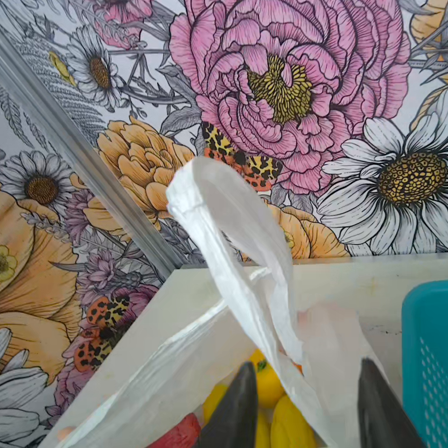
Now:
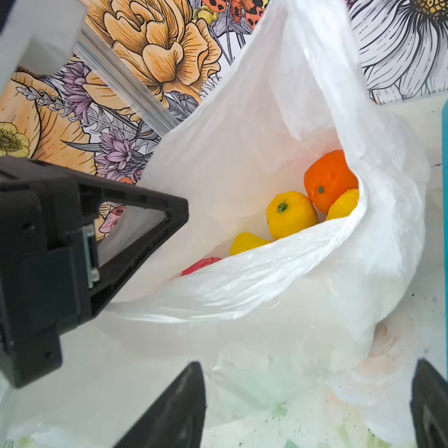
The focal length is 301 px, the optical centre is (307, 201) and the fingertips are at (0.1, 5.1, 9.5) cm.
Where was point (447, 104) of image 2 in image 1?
[406, 298]
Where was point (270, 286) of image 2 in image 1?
out of view
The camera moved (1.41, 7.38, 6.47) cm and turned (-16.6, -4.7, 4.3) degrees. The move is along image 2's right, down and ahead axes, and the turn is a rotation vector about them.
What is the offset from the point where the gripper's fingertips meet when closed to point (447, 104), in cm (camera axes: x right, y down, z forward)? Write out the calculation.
In image 1: (406, 298)
Lens distortion: small, but non-square pixels can throw off triangulation
Depth ≈ 26.6 cm
Right of the camera ≈ 12.4 cm
Down from the camera ≈ -8.1 cm
From the fingertips = (right, down, depth) − fingertips = (12.4, -8.1, 26.6) − (0.1, 5.1, 9.5) = (12.3, -13.2, 17.1) cm
Between the fingers? no
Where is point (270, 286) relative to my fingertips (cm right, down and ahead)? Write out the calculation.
In image 1: out of view, so can't triangulate
Depth ≈ 17.7 cm
Right of the camera ≈ -2.2 cm
Down from the camera ≈ 4.6 cm
From the fingertips = (right, down, depth) − fingertips = (-2.2, 4.6, 17.7) − (0.1, 5.1, 9.5) = (-2.3, -0.5, 8.2) cm
Between the fingers? no
